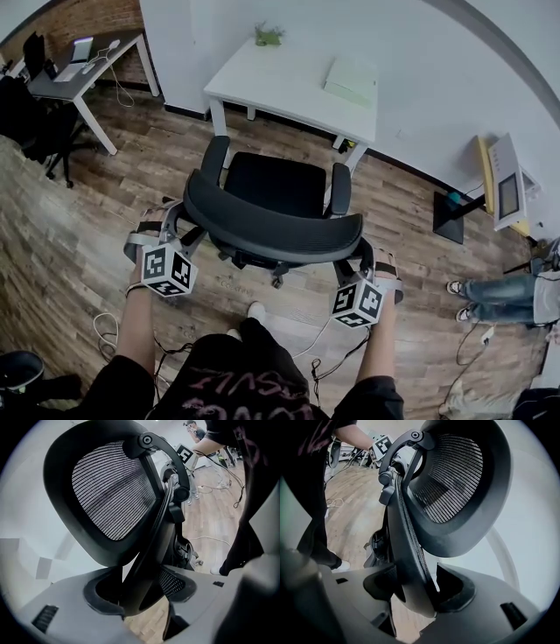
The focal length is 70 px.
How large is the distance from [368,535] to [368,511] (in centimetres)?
54.7

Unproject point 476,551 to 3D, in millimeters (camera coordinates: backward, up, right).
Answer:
(-847, -314, 896)

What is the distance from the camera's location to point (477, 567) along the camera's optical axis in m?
0.758

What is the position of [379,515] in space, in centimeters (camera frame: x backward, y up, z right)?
(-129.9, 33.8, -91.0)

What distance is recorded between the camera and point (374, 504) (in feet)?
4.401

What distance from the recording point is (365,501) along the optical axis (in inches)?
46.69

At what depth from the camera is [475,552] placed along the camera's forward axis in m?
0.855

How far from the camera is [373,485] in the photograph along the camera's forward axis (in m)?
1.625

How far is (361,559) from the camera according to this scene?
684 millimetres

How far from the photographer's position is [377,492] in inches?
63.65

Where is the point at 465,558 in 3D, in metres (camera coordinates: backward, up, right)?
(-0.936, -0.461, 0.748)

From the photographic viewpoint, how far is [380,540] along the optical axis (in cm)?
35.5

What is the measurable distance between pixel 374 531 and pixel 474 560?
1754mm

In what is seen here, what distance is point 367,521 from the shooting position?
1027 mm
